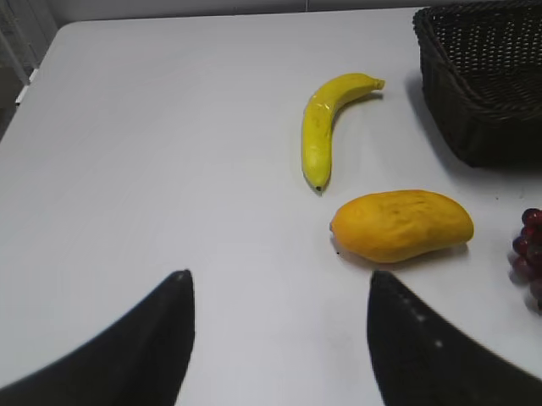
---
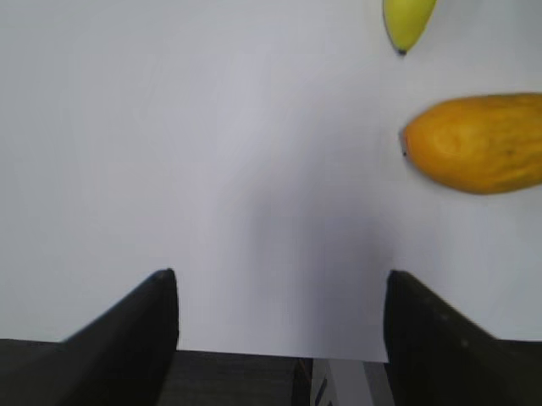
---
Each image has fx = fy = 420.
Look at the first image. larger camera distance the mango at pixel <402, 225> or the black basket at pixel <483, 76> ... The black basket.
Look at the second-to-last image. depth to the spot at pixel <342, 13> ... 0.60 meters.
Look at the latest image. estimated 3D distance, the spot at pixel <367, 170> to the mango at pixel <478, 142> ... 0.07 meters.
